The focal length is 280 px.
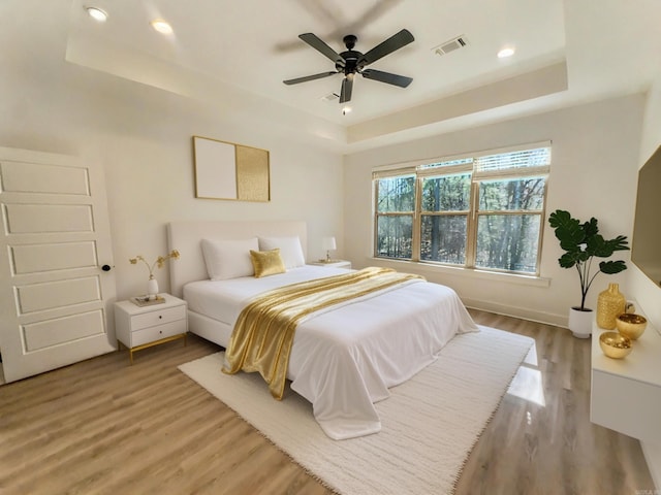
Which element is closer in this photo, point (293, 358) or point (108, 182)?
point (293, 358)

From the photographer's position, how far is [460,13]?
2.14 meters

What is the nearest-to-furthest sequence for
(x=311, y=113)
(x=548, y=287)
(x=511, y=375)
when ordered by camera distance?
(x=511, y=375) < (x=548, y=287) < (x=311, y=113)

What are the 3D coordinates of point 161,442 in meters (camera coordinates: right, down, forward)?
(-1.00, 1.15, 1.67)

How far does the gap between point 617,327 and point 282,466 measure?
2117 millimetres

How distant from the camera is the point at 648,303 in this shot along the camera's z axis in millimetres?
2043

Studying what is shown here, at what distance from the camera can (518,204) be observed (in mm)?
3646

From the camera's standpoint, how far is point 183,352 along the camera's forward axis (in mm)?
2822

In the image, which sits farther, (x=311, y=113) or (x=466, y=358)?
(x=311, y=113)

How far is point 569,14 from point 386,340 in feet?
7.77

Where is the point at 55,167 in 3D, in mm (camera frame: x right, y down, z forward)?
(-2325, -676, 2391)

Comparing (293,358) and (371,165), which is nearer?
(293,358)

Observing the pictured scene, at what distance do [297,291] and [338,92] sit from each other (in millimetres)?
2474

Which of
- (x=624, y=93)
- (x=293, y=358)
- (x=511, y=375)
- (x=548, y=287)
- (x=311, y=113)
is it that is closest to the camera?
(x=293, y=358)

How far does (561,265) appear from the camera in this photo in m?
2.98

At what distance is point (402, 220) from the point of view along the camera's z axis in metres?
4.84

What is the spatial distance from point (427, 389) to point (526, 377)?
89 cm

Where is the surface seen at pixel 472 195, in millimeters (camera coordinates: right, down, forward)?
(1997, -733, 3980)

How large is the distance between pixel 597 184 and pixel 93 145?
5.18 meters

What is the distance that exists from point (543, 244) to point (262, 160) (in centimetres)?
383

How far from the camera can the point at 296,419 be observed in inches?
72.9

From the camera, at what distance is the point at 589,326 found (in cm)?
299

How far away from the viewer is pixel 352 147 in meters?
4.92
